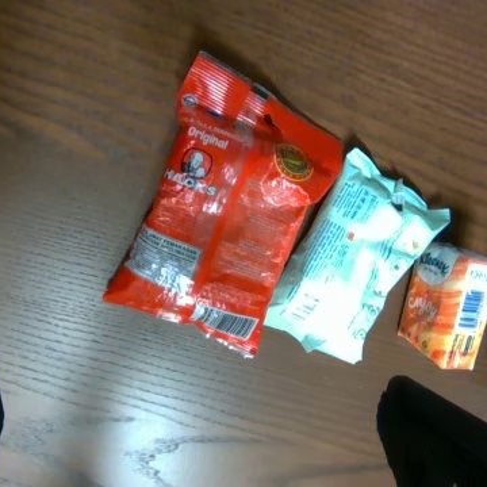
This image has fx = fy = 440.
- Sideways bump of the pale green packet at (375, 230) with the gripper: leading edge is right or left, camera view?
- right
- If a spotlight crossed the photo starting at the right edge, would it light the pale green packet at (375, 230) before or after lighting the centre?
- before
